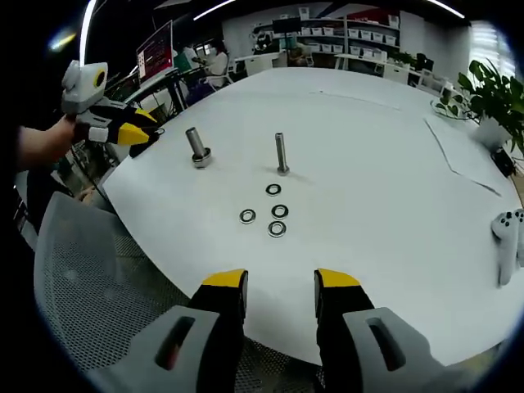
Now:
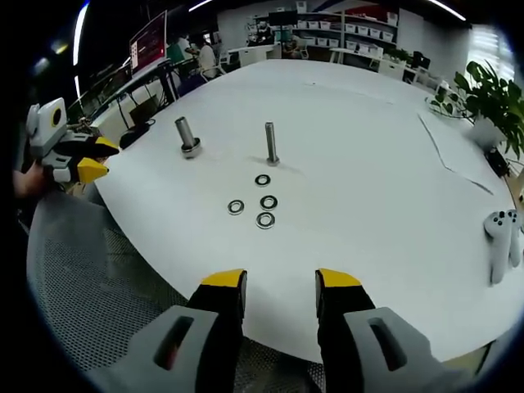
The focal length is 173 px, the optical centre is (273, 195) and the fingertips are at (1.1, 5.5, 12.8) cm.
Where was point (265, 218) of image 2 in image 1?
[276, 226]
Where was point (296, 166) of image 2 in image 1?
[305, 174]
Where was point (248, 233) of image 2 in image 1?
[259, 242]
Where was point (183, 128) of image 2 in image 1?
[194, 139]
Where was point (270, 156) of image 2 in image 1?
[280, 166]
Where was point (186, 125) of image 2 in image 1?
[196, 136]
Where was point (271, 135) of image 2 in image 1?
[281, 145]
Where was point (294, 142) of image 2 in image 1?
[303, 151]
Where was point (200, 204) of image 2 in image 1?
[211, 213]
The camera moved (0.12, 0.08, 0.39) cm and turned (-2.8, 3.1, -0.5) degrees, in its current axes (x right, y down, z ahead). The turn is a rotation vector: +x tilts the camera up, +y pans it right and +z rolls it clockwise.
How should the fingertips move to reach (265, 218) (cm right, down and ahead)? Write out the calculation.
Match in image 1: (276, 226)
Lens distortion: small
Corrected for the turn = (276, 226) rotated by (2.8, -3.1, 0.5) degrees = (266, 217)
Disparity in x = 266 − 265 = 1 px, too small to triangulate
Depth ≈ 18.1 cm
Right of the camera = (x − centre x) × depth ÷ focal length = (265 − 273) × 18.1 ÷ 173 = -0.8 cm
Down from the camera = (y − centre y) × depth ÷ focal length = (218 − 195) × 18.1 ÷ 173 = 2.4 cm
Offset = (right, down, depth) − fingertips = (-0.8, 2.4, 18.1) − (1.1, 5.5, 12.8) = (-1.9, -3.1, 5.3) cm
Between the fingers? no
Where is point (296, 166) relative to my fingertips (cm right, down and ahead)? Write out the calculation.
Match in image 1: (305, 174)
Lens distortion: small
Corrected for the turn = (305, 174) rotated by (2.8, -3.1, 0.5) degrees = (296, 166)
Disparity in x = 296 − 296 = 0 px, too small to triangulate
Depth ≈ 22.4 cm
Right of the camera = (x − centre x) × depth ÷ focal length = (296 − 273) × 22.4 ÷ 173 = 3.0 cm
Down from the camera = (y − centre y) × depth ÷ focal length = (166 − 195) × 22.4 ÷ 173 = -3.8 cm
Offset = (right, down, depth) − fingertips = (3.0, -3.8, 22.4) − (1.1, 5.5, 12.8) = (1.9, -9.3, 9.6) cm
Between the fingers? no
